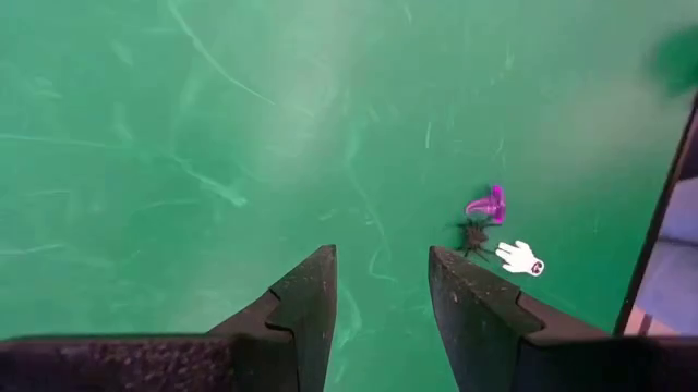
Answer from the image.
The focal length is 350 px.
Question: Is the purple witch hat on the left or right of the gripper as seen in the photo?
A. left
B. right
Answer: B. right

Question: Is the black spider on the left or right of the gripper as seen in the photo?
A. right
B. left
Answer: A. right

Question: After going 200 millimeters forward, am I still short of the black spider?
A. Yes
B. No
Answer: B. No

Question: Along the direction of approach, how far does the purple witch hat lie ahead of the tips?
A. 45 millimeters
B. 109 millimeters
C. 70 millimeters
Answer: B. 109 millimeters

